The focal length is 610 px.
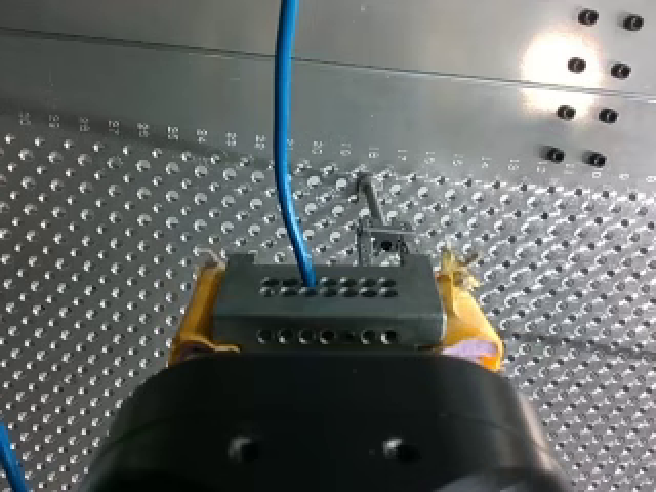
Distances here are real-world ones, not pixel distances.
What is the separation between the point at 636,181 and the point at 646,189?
1.0 cm

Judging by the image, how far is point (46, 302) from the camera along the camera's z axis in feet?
1.53

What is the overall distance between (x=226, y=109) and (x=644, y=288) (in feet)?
1.12

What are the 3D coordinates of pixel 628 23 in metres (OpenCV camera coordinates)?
(0.195, -0.144, 0.403)

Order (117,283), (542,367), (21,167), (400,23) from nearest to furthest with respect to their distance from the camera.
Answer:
1. (400,23)
2. (21,167)
3. (117,283)
4. (542,367)

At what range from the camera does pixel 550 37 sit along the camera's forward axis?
405 millimetres

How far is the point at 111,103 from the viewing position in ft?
1.36

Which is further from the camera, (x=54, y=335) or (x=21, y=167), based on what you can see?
(x=54, y=335)

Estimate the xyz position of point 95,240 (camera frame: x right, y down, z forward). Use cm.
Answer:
(-17.1, -0.4, 45.1)

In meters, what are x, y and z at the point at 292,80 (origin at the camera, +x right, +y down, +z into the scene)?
(-0.024, -0.110, 0.411)

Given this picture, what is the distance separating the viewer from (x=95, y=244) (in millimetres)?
451

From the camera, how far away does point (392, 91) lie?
416 mm

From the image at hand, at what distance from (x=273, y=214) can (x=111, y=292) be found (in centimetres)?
13.9

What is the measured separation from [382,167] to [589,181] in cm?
14.9

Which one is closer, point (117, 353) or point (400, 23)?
point (400, 23)

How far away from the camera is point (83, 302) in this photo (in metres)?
0.47

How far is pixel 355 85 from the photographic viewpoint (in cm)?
41.4

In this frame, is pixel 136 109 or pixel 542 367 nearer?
pixel 136 109

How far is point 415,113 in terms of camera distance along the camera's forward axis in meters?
0.42

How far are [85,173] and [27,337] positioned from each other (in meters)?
0.14

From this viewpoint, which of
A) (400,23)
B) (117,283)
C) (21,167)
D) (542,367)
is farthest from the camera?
(542,367)

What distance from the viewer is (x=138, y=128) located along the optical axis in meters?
0.42

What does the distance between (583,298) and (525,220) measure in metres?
0.08
